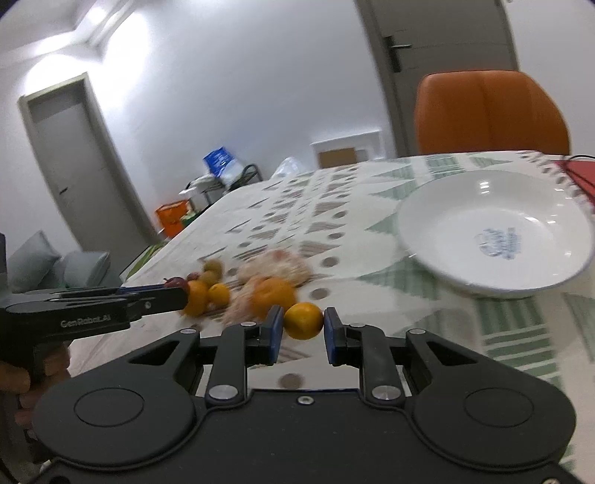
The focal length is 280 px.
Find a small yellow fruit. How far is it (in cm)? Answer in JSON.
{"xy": [219, 295], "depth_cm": 28.1}
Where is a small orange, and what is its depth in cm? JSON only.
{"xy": [302, 321], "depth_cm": 12.2}
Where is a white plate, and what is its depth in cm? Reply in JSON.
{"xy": [498, 234], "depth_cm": 23.6}
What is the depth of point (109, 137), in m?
2.064
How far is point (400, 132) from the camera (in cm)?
153.2
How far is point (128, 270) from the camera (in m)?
2.348
